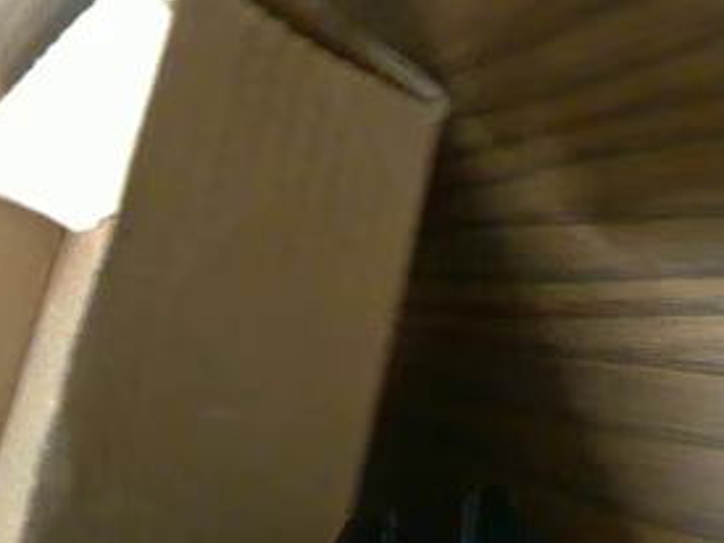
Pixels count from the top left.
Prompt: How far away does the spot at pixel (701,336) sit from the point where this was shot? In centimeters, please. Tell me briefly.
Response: The camera is separated from the spot at pixel (701,336) by 9.9 cm.

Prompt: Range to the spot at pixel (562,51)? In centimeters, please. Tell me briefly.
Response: The spot at pixel (562,51) has a depth from the camera of 9.4 cm.

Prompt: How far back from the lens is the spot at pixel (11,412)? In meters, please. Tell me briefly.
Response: Seen from the camera, the spot at pixel (11,412) lies at a depth of 0.253 m.

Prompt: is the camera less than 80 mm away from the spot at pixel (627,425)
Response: no

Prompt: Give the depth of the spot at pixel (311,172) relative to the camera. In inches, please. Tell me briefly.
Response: The z-distance from the camera to the spot at pixel (311,172) is 3.8 in.

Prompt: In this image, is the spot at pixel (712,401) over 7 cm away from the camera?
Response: yes

